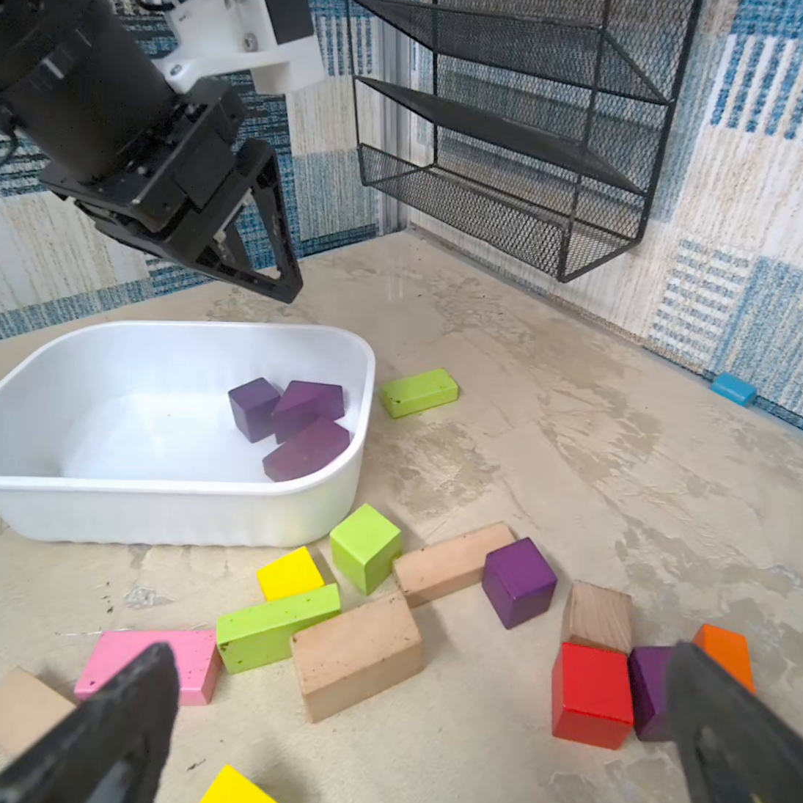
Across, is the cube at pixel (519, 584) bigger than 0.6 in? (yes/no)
yes

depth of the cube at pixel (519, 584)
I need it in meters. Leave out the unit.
0.266

